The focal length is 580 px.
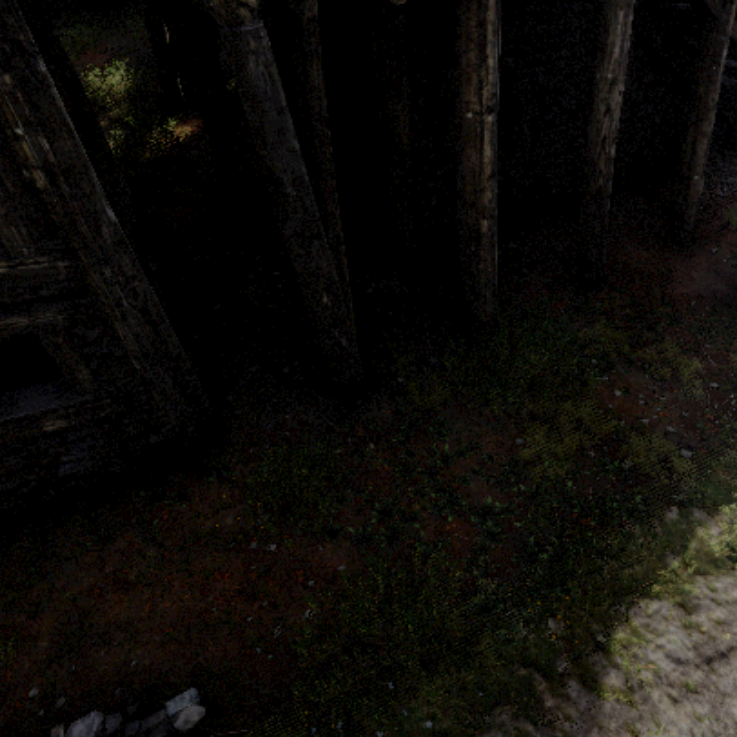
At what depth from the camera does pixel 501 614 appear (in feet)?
18.6

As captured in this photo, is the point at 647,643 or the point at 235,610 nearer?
the point at 647,643

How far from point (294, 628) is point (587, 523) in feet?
10.4

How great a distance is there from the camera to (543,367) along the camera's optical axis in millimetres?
7746

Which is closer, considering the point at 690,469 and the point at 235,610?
the point at 235,610

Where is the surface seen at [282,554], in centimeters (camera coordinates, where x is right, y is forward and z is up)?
(-85, 644, -190)

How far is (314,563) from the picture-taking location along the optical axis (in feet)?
20.7

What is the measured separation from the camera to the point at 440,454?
23.6 ft

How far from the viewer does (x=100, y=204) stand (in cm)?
564

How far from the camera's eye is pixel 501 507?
258 inches

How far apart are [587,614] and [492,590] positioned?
0.91m

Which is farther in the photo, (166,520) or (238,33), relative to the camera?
(166,520)

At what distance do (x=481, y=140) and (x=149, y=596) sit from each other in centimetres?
637

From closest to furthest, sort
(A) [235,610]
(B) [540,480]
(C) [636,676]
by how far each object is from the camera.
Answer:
(C) [636,676] → (A) [235,610] → (B) [540,480]

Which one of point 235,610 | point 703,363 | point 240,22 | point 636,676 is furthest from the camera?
point 703,363

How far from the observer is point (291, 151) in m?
5.98

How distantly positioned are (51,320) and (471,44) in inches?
217

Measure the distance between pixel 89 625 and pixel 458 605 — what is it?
345cm

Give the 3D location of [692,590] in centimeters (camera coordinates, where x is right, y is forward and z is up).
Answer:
(312, 549, -210)

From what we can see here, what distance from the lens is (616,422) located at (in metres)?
7.15

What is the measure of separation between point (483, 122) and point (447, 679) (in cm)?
614

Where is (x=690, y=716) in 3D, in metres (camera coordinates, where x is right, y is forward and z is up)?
(2.62, 4.74, -2.77)

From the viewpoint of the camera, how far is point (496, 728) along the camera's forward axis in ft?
15.9
